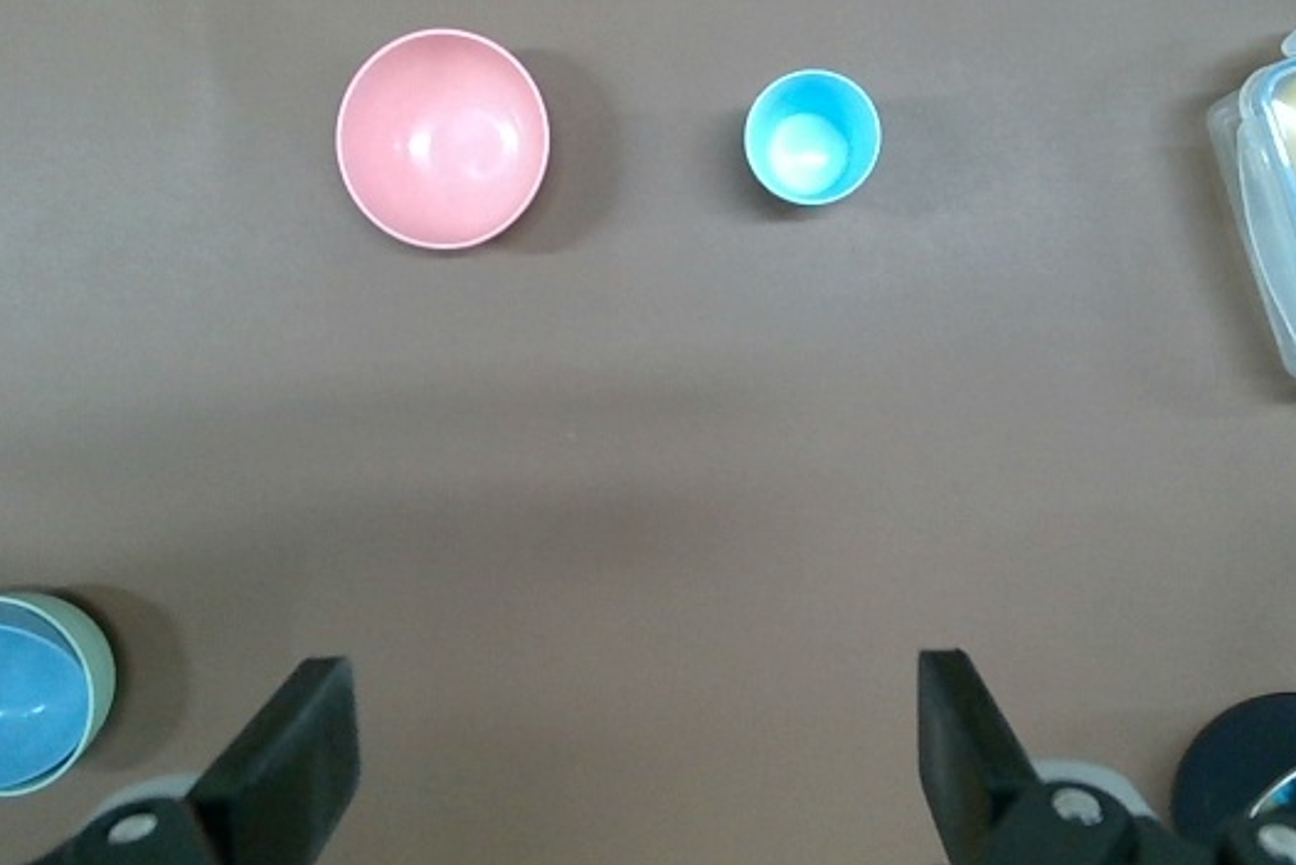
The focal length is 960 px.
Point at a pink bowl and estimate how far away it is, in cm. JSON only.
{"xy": [442, 126], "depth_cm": 62.3}
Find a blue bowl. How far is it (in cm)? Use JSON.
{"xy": [814, 134], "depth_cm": 60.4}
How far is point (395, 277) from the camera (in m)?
0.65
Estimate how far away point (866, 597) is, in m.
0.63
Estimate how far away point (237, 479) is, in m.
0.66
